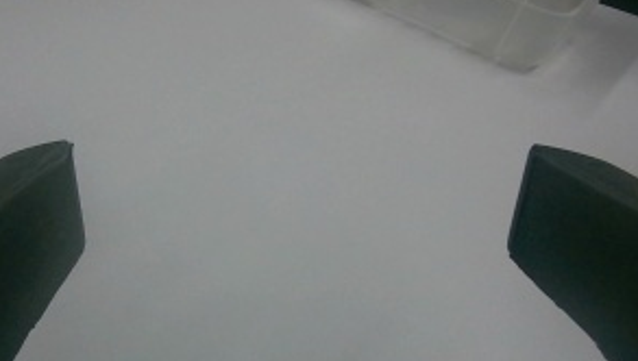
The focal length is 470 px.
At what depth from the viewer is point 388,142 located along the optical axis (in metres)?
0.300

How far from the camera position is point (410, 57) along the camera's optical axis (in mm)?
395

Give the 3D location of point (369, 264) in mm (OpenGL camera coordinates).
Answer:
(22, -39, -224)

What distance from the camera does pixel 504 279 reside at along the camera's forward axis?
235 millimetres

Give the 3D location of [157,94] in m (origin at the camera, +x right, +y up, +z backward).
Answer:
(-0.103, 0.055, -0.290)

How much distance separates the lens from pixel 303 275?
21.1cm

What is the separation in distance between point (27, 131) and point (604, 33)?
1.791 feet

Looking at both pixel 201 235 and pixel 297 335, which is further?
pixel 201 235

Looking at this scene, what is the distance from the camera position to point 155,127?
0.267 metres

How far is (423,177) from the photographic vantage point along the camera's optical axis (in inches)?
11.07

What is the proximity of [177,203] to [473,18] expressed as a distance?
0.298 meters

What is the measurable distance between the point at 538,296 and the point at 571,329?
18mm

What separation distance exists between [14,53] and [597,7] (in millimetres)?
607

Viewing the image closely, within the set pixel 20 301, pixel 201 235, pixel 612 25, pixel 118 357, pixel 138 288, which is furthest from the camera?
pixel 612 25

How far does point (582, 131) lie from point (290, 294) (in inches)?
10.47

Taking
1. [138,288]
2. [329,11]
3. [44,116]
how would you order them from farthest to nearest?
[329,11], [44,116], [138,288]

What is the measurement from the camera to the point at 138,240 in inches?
8.08

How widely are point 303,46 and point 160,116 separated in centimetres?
14.6

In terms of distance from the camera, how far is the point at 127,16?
360mm

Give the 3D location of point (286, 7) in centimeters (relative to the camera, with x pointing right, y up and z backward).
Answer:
(-3.1, 15.7, -42.6)

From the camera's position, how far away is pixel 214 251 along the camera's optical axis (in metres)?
0.211

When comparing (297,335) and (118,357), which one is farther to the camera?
(297,335)
